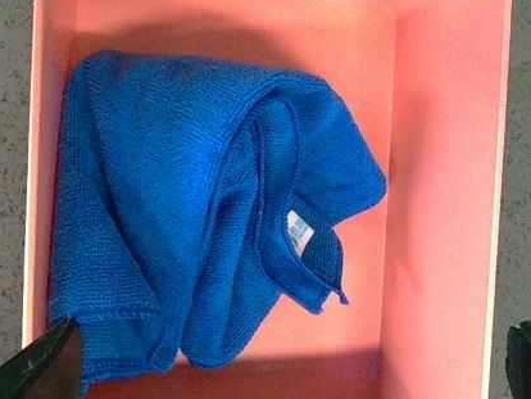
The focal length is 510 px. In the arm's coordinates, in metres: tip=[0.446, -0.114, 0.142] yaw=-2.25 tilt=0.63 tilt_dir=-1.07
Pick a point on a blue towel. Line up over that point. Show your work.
Blue towel: at (199, 221)
Going straight down, the gripper lands at: (169, 279)
Gap right in the picture ≈ 0.014 m
Gap up in the picture ≈ 0.031 m
Picture right, in the arm's axes = (cos(yaw), sin(yaw)) = (cos(-2.25), sin(-2.25)) = (-0.628, -0.778)
Picture up, in the arm's axes = (-sin(yaw), cos(yaw)) = (0.778, -0.628)
Move = gap right * picture right + gap up * picture up = 0.014 * (-0.628, -0.778) + 0.031 * (0.778, -0.628) = (0.015, -0.030) m
Target = tip + move = (0.446, -0.114) + (0.015, -0.030) = (0.461, -0.144) m
Distance to move = sqrt(0.015^2 + (-0.030)^2) = 0.034 m
Lined up to begin with (within 0.02 m)? 0.034 >= 0.02, so no
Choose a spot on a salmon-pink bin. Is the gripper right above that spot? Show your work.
Salmon-pink bin: at (448, 163)
Going straight down, the gripper lands at: (169, 279)
Gap right in the picture ≈ 0.159 m
Gap up in the picture ≈ 0.068 m
Picture right, in the arm's axes = (cos(yaw), sin(yaw)) = (cos(-2.25), sin(-2.25)) = (-0.628, -0.778)
Picture up, in the arm's axes = (-sin(yaw), cos(yaw)) = (0.778, -0.628)
Move = gap right * picture right + gap up * picture up = 0.159 * (-0.628, -0.778) + 0.068 * (0.778, -0.628) = (-0.047, -0.166) m
Target = tip + move = (0.446, -0.114) + (-0.047, -0.166) = (0.399, -0.280) m
Distance to move = sqrt((-0.047)^2 + (-0.166)^2) = 0.173 m
Lined up (within 0.02 m)? 0.173 >= 0.02, so no
